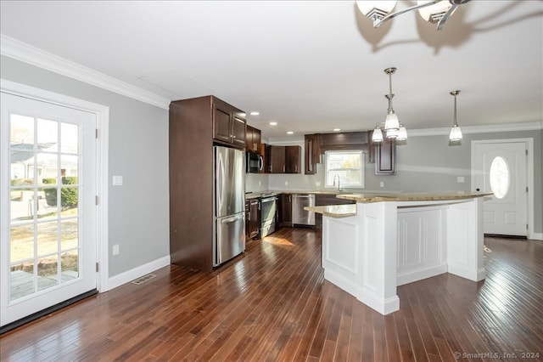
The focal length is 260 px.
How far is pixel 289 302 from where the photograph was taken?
8.86 feet

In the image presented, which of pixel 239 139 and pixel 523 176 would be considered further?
pixel 523 176

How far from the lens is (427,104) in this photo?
156 inches

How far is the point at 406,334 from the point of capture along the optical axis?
6.99 feet

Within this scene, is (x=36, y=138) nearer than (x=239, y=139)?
Yes

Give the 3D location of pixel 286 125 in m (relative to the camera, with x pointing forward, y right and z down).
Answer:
(5.45, 0.31, -1.17)

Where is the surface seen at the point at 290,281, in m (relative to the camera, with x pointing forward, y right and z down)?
(3.24, 0.24, 1.26)

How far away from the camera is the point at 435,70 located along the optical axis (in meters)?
2.68

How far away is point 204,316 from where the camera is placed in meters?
2.42

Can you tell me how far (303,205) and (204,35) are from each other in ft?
16.4

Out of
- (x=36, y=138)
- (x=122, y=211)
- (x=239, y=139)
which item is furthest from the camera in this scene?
(x=239, y=139)

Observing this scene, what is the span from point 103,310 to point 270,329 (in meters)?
1.65

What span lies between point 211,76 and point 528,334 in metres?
3.73

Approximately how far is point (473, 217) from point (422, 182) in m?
2.98

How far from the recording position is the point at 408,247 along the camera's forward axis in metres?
3.12

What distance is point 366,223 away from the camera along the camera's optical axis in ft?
8.87

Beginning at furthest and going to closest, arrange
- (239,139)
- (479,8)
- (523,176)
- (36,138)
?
(523,176) > (239,139) > (36,138) > (479,8)

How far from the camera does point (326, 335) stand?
6.99 feet

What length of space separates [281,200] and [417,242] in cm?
379

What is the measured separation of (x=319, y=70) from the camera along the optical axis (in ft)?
8.72

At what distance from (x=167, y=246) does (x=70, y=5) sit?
3.02 m

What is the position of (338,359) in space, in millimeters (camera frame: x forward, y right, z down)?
(1837, 479, 1269)

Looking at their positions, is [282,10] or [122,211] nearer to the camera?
[282,10]
